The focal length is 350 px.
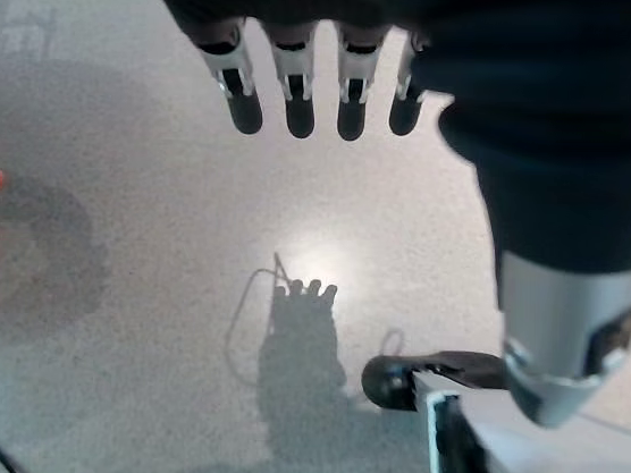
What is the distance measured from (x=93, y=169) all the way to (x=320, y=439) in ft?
1.50

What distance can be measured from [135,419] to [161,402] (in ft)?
0.10

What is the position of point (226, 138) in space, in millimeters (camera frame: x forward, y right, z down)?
(522, -127, -141)

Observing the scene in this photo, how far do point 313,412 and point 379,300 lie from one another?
0.513 ft

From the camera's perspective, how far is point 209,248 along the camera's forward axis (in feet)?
1.55

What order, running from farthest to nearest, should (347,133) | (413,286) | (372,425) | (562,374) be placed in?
(413,286), (372,425), (347,133), (562,374)

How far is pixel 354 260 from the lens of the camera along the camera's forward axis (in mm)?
472

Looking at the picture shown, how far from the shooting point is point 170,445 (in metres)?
0.40

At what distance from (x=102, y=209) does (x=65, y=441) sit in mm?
277

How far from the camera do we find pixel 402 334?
442mm

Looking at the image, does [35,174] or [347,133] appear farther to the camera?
[35,174]

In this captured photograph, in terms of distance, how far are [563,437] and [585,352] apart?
0.682 ft

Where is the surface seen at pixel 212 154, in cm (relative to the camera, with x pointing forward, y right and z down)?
(51.4, -14.5, -11.6)

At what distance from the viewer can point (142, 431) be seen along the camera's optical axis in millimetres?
409

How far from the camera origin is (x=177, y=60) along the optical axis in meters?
0.56

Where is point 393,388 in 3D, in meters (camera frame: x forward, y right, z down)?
(0.384, 0.086, 0.168)

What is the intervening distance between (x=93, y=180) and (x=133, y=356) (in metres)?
0.24

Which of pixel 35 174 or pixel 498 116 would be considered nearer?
pixel 498 116

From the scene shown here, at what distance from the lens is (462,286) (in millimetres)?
463

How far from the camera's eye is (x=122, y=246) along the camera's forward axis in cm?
47.2

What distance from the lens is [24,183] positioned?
49.5 centimetres

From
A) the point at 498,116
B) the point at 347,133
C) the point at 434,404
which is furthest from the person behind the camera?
the point at 434,404

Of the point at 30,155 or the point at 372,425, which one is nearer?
the point at 372,425
